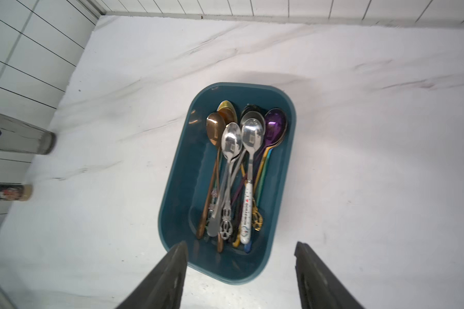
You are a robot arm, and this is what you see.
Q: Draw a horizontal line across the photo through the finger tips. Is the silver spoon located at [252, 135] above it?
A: yes
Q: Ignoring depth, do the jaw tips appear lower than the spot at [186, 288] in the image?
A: no
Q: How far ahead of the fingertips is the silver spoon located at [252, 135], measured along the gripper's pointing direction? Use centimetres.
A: ~19.4 cm
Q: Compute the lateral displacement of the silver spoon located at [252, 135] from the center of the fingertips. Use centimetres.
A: 1.6 cm to the right
